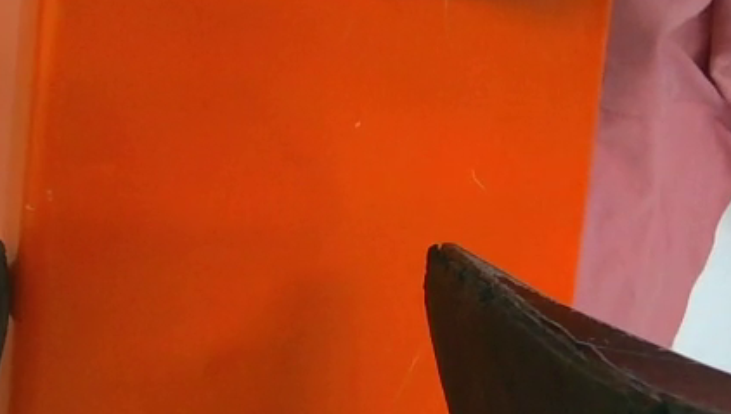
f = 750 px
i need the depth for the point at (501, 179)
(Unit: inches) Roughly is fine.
Estimated at 9 inches.
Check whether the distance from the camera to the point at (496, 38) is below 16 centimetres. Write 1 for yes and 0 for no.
0
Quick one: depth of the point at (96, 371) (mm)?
I'd say 151 millimetres.
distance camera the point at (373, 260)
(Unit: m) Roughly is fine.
The camera is 0.20 metres from the point at (373, 260).
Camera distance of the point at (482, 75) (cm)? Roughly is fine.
It's about 22 centimetres away.
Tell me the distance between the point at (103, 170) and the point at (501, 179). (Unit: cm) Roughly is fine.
roughly 12 centimetres
